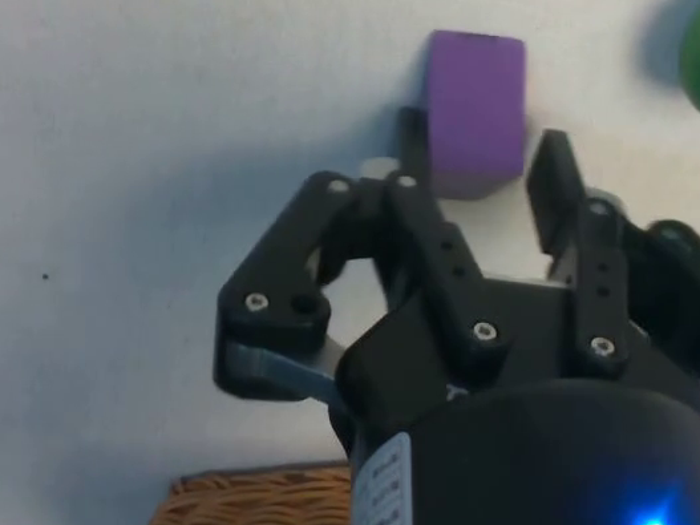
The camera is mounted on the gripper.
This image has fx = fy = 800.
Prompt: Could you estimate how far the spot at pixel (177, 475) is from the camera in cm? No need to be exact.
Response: 36

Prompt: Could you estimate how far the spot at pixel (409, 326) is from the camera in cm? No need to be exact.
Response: 14

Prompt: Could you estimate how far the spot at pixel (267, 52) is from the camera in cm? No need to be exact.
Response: 24

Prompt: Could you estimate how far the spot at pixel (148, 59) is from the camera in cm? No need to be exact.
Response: 24

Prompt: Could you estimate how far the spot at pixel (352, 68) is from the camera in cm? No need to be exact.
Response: 24

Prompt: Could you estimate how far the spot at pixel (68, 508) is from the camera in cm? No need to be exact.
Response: 38

